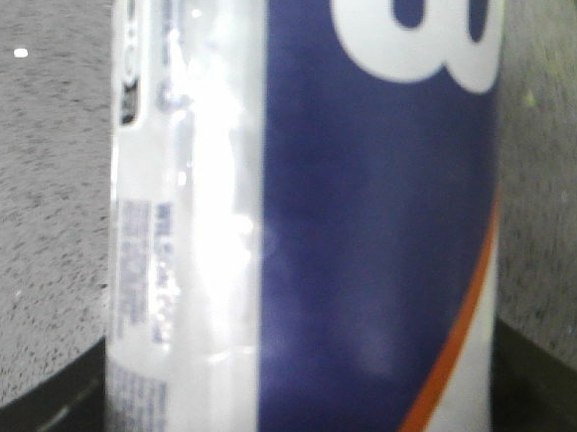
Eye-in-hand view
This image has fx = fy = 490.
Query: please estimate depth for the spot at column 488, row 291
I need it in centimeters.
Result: ~7.9 centimeters
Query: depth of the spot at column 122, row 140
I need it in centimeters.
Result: ~7.4 centimeters
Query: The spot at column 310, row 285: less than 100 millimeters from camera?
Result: Yes
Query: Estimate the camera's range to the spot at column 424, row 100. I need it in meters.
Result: ~0.067 meters
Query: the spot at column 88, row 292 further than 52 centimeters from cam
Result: No
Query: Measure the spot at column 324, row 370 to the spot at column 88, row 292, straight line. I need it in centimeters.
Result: ~23.0 centimeters
